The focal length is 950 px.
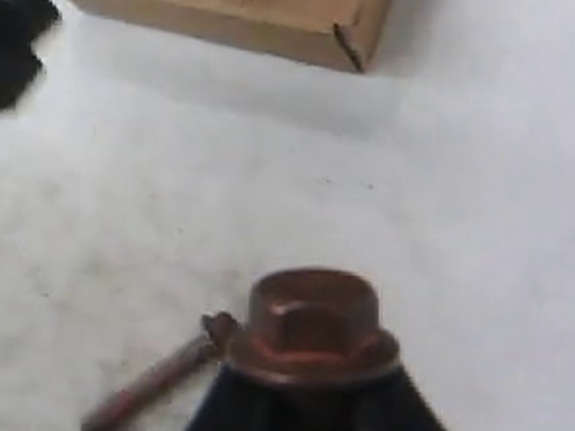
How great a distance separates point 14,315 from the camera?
1.352ft

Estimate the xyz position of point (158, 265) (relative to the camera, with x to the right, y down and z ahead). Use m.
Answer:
(-0.053, 0.020, 0.398)

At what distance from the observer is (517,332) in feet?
1.121

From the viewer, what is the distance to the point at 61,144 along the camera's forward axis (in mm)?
433

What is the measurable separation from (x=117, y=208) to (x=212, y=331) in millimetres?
78

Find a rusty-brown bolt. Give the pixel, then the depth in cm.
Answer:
[311,329], 10.5 cm

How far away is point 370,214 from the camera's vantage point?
1.229ft

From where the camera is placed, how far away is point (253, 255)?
1.263ft

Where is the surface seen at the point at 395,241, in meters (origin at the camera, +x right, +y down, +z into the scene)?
(0.042, 0.010, 0.368)

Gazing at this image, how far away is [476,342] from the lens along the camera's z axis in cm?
34.5

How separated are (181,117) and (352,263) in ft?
0.346

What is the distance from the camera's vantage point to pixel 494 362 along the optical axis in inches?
13.43

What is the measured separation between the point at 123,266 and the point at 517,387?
0.168m

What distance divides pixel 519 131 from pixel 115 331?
18.1 cm

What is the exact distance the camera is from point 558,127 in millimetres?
361

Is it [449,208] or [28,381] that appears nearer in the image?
[449,208]

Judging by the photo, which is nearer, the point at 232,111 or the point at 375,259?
the point at 375,259

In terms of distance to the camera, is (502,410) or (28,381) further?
(28,381)
